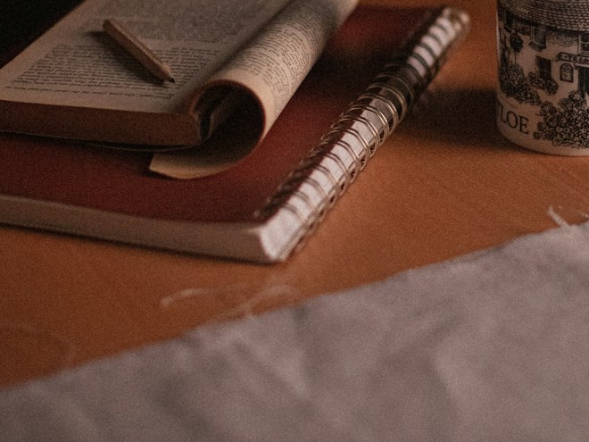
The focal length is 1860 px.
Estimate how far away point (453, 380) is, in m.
0.627
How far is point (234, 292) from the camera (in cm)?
67.9
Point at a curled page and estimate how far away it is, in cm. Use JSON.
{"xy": [264, 76], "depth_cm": 74.7}
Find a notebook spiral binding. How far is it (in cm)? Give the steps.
Location: (369, 121)
Edge pixels: (292, 212), (458, 12)
Span in the image = √((458 - 292)² + (212 - 12)²) = 260 px
True span ≈ 10.8 cm
Depth = focal length · true span / span in the image = 1860 · 10.8 / 260 = 77.3 cm
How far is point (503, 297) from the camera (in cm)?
66.8
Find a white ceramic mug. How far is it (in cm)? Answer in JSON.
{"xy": [584, 14], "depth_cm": 74.9}
